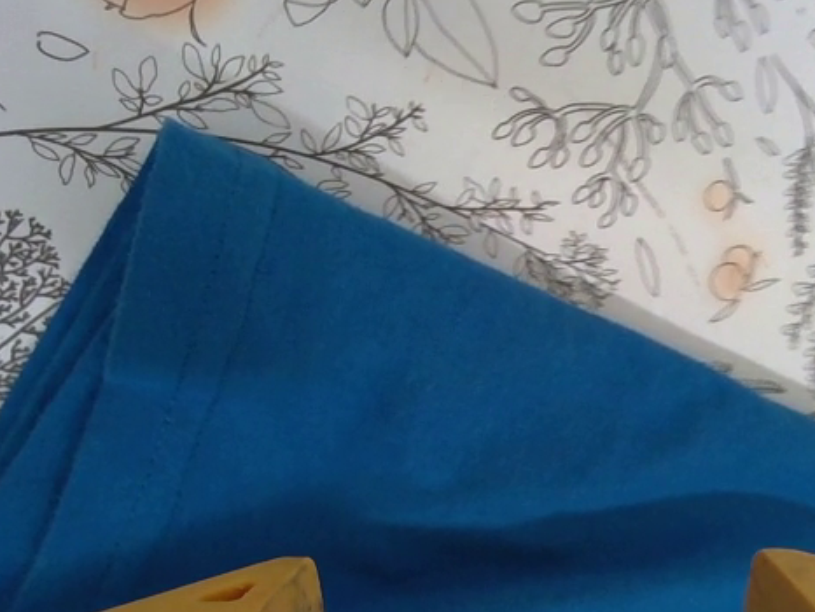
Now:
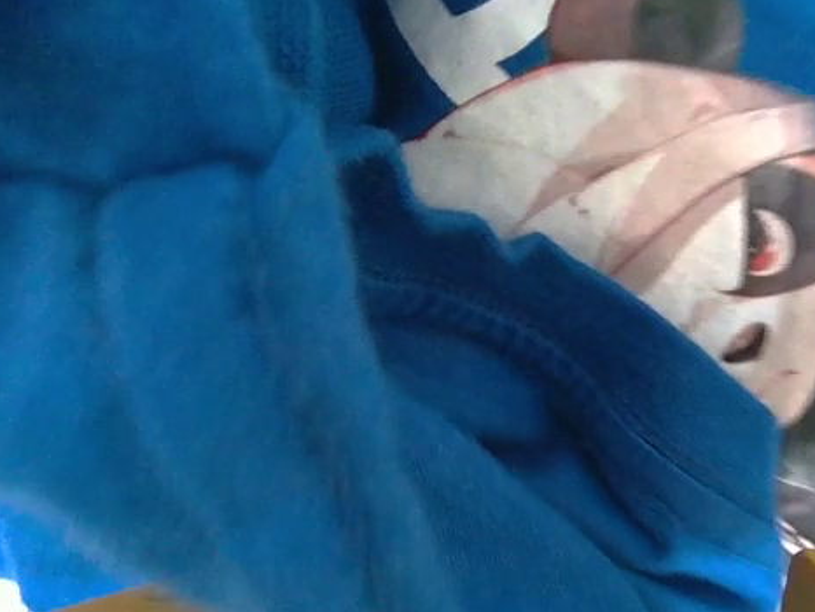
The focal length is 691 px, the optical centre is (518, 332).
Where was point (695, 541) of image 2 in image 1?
out of view
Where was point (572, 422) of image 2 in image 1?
out of view
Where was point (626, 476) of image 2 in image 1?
out of view
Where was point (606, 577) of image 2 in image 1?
out of view
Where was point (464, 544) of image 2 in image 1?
out of view
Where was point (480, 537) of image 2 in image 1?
out of view
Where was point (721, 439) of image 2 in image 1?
out of view
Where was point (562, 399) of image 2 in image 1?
out of view
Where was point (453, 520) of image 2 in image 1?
out of view
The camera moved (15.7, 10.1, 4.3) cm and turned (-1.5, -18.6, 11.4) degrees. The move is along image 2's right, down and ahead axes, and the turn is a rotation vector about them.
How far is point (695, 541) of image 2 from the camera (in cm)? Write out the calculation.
Same point in image 1: out of view, so can't triangulate
Estimated depth ≈ 9.7 cm
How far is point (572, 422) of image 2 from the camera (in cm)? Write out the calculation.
Same point in image 1: out of view, so can't triangulate
Estimated depth ≈ 9.7 cm
